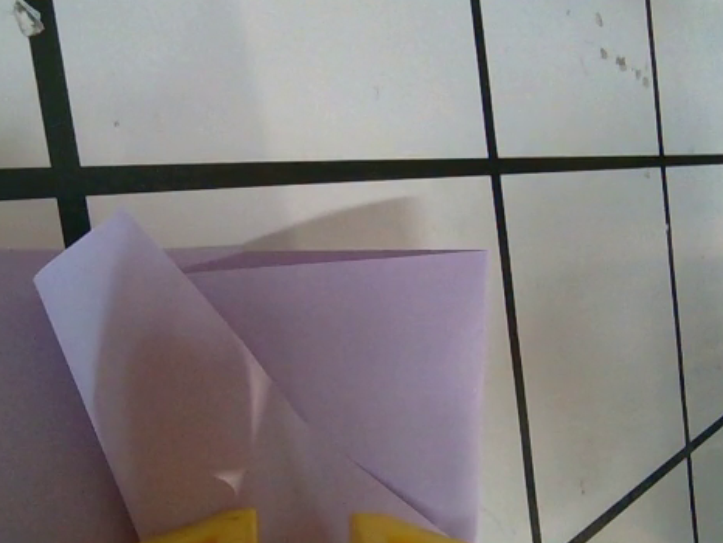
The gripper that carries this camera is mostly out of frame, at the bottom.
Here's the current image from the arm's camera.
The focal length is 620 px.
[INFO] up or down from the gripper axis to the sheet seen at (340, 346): up
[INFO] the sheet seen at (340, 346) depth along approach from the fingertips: 2.2cm
